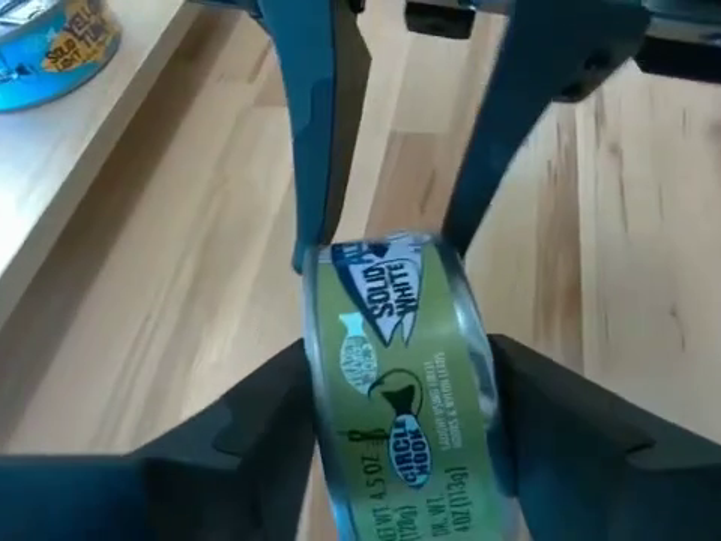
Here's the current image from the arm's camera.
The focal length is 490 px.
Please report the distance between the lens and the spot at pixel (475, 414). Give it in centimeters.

approximately 8.7 cm

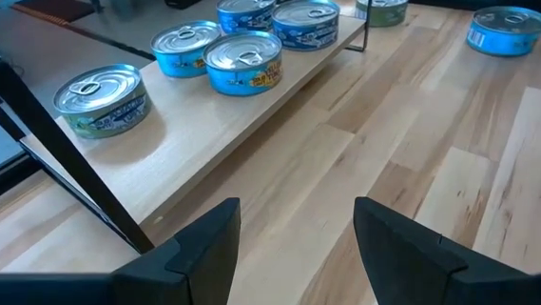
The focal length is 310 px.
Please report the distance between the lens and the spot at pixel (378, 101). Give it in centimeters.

approximately 36.9 cm

